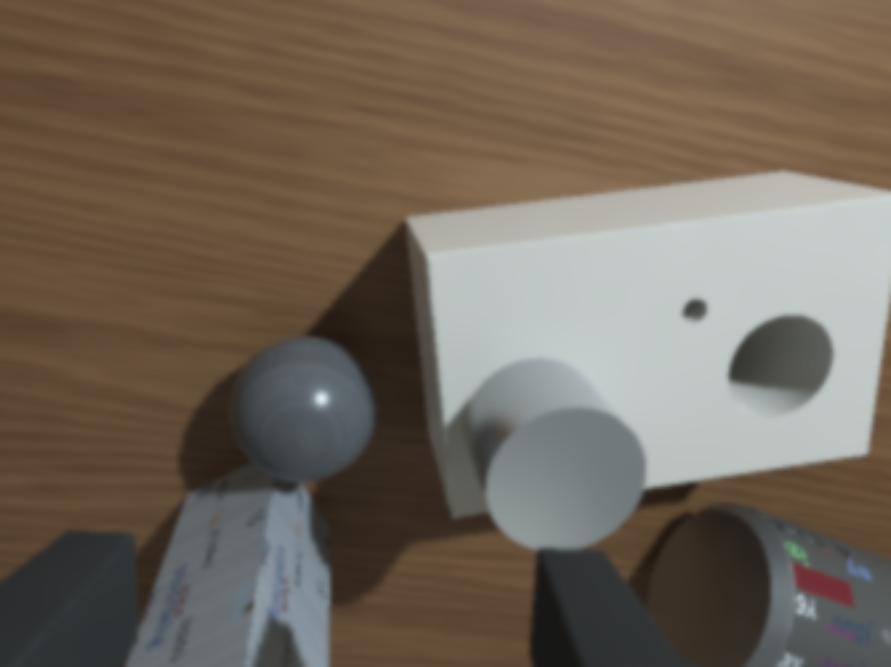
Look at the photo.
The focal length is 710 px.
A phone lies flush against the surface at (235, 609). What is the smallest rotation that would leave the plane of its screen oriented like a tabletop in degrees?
90°

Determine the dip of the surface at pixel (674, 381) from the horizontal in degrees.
0°

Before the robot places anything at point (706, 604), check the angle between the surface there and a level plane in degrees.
90°

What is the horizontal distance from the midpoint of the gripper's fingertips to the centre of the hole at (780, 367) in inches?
5 inches

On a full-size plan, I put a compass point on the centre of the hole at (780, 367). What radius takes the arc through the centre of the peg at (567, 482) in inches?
3 inches

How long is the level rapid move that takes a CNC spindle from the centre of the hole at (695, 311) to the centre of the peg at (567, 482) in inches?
2 inches

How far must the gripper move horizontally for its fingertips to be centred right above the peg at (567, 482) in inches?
2 inches

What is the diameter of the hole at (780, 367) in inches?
1 inch

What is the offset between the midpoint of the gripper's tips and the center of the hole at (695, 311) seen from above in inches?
4 inches

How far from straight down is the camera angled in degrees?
21°

